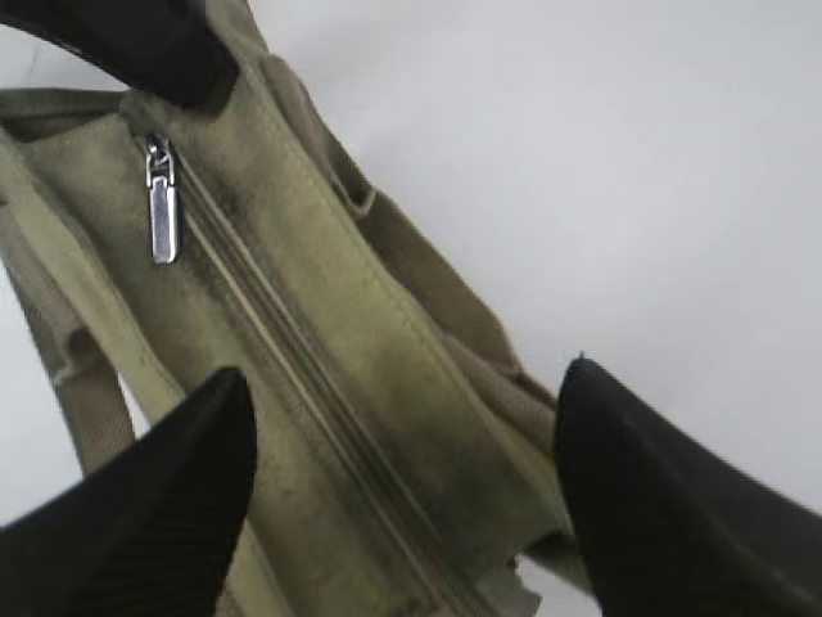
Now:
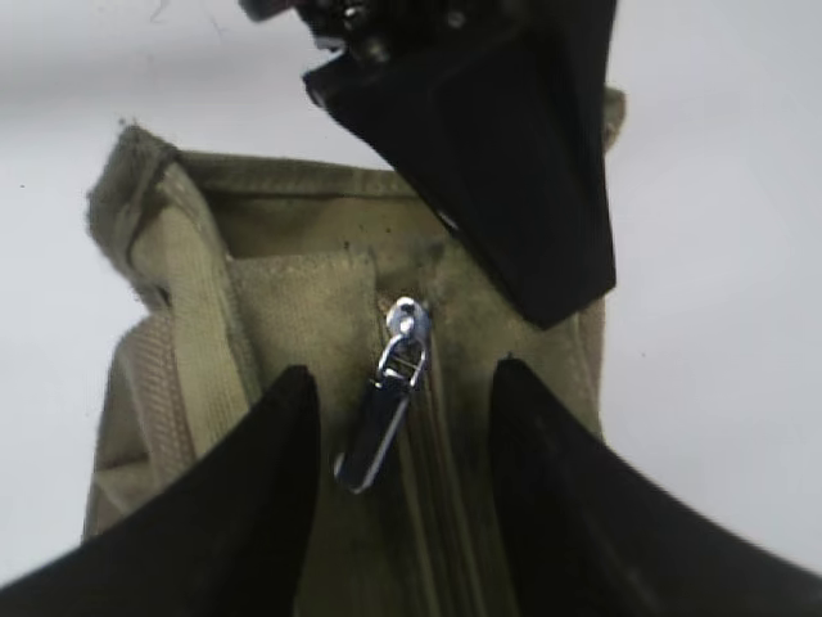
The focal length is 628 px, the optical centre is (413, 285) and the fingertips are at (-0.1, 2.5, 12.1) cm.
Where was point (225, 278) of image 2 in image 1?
[20, 155]
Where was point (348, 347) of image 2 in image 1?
[127, 177]
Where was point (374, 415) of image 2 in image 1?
[158, 209]
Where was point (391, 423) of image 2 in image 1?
[168, 207]
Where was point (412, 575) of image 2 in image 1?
[227, 294]
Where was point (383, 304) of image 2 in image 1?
[140, 141]
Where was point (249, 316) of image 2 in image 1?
[48, 177]
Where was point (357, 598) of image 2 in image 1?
[195, 323]
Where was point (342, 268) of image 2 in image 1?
[102, 128]
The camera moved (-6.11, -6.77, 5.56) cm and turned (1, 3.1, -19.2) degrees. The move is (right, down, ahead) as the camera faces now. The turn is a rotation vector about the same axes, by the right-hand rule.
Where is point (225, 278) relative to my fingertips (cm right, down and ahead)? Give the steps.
In image 1: (20, 155)
Lens distortion: small
Without the rotation = (20, 155) rotated by (-1, -3.1, 19.2) degrees = (40, 31)
Disparity in y = 31 - 278 = -247 px
Pixels from centre = 31 - 285 = -254 px
Depth = (focal length × move down - pixels from centre × move ahead) / disparity = (628 × (-6.77) - (-254) × 5.56) / (-247) = (-4251.56 - (-1412.24)) / (-247) = -2839.32 / (-247) = 11.5 cm
Right of the camera = (x - centre x) × depth / focal length = (225 - 413) × 11.5 / 628 = -3.4 cm
Down from the camera = (y - centre y) × depth / focal length = (278 - 285) × 11.5 / 628 = -0.1 cm
Offset = (right, down, depth) - fingertips = (-3.4, -0.1, 11.5) - (-0.1, 2.5, 12.1) = (-3.3, -2.6, -0.6) cm
If I closed now, would that point be between the fingertips? no
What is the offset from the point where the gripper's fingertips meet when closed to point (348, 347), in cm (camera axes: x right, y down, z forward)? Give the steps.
In image 1: (127, 177)
Lens distortion: small
Without the rotation = (127, 177) rotated by (-1, -3.1, 19.2) degrees = (138, 90)
Disparity in y = 90 - 347 = -257 px
Pixels from centre = 90 - 285 = -195 px
Depth = (focal length × move down - pixels from centre × move ahead) / disparity = (628 × (-6.77) - (-195) × 5.56) / (-257) = (-4251.56 - (-1084.2)) / (-257) = -3167.36 / (-257) = 12.3 cm
Right of the camera = (x - centre x) × depth / focal length = (348 - 413) × 12.3 / 628 = -1.3 cm
Down from the camera = (y - centre y) × depth / focal length = (347 - 285) × 12.3 / 628 = 1.2 cm
Offset = (right, down, depth) - fingertips = (-1.3, 1.2, 12.3) - (-0.1, 2.5, 12.1) = (-1.2, -1.3, 0.2) cm
If I closed now, would that point be between the fingertips? maybe
